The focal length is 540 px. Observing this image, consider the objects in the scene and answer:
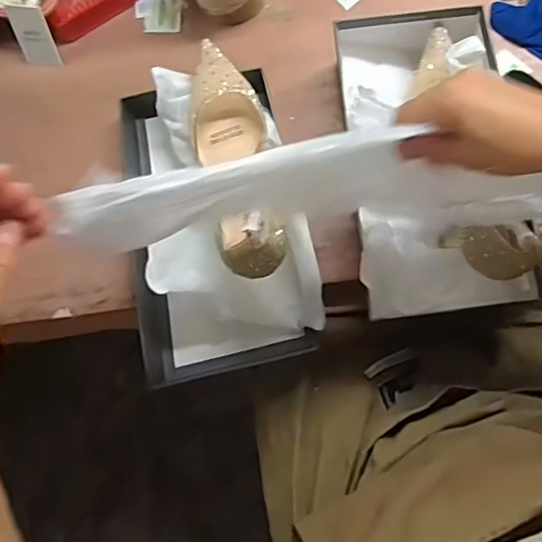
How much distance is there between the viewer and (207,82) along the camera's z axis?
0.535 meters

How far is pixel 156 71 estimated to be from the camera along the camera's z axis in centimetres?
54.7

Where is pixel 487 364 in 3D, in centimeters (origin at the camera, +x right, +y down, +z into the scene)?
(22.7, 9.1, 56.8)

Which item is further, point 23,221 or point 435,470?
point 435,470

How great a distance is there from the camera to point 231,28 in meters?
0.612

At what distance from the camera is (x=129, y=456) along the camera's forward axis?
1296 millimetres

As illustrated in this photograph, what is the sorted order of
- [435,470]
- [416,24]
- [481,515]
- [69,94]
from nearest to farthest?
[481,515]
[435,470]
[416,24]
[69,94]

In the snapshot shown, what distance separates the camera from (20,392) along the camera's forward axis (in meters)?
1.234

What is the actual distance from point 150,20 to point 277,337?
401 mm

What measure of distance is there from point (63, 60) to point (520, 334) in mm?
601

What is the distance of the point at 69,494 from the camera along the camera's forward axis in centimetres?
128.1

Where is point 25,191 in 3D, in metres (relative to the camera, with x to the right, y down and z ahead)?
(-0.135, -0.049, 0.320)

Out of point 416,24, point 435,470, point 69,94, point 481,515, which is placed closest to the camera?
point 481,515

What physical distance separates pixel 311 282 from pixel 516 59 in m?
0.347

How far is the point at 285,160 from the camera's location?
32.4 cm

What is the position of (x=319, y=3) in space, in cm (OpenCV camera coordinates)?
(5.8, -32.4, 59.2)

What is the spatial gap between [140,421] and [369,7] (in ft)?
3.325

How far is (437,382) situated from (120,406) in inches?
34.40

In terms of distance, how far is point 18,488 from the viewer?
1.250 meters

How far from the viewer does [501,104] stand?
309 mm

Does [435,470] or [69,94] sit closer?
[435,470]

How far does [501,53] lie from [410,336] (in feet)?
1.109

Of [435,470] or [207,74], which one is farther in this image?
[207,74]
